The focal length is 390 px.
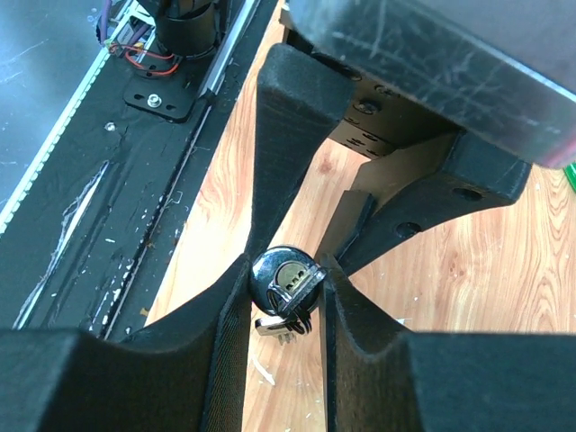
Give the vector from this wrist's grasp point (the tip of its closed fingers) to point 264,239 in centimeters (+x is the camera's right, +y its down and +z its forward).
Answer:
(-1.0, -0.9, 0.5)

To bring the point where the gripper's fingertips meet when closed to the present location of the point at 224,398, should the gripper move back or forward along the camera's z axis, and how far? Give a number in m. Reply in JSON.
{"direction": "back", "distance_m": 0.066}

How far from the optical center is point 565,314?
1.262 ft

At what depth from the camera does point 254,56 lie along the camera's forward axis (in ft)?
1.485

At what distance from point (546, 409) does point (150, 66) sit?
1.519ft

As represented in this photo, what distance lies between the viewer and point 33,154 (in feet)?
1.258

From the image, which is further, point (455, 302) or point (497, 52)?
point (455, 302)

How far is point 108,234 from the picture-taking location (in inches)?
14.50

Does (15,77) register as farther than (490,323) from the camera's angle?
Yes

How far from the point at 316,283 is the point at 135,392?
0.083m

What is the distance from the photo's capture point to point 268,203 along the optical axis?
139 mm

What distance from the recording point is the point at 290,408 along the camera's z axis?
335mm

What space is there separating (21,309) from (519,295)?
469 mm

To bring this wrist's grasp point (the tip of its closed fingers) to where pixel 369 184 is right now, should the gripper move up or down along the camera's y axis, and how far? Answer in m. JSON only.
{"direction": "up", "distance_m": 0.031}

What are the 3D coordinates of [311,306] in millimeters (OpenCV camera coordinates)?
(8, 30, 129)

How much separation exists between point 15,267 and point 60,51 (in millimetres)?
235

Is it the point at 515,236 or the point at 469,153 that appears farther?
the point at 515,236

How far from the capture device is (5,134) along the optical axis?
0.387 m

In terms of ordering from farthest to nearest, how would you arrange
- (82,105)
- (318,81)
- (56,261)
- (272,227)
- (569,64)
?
(82,105) → (56,261) → (272,227) → (318,81) → (569,64)

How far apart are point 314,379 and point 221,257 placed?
13.9cm

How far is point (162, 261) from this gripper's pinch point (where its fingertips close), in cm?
25.0

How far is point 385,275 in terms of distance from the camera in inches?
14.98

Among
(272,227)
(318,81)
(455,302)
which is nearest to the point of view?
(318,81)

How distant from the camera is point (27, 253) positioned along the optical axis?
0.353 m

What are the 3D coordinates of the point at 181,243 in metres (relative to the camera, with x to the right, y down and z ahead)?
(-0.101, 0.026, 0.372)

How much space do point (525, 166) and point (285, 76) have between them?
6.3cm

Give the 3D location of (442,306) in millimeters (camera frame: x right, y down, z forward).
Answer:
(153, 89, 376)
